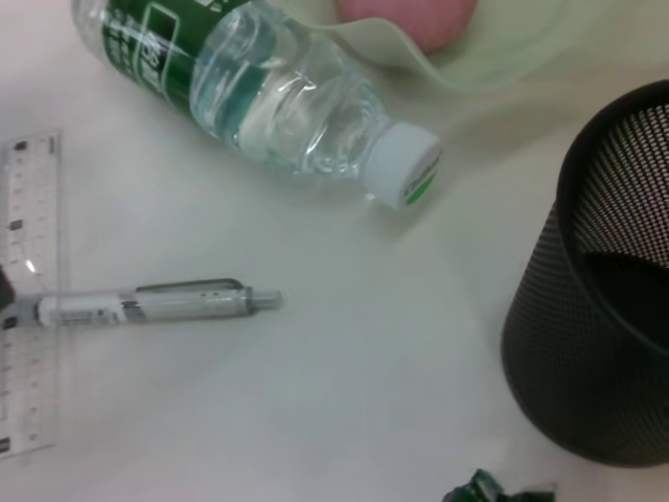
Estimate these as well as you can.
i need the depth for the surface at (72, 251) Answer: 10.9 in
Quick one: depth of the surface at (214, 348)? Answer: 9.8 in
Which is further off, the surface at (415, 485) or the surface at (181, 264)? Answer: The surface at (181, 264)
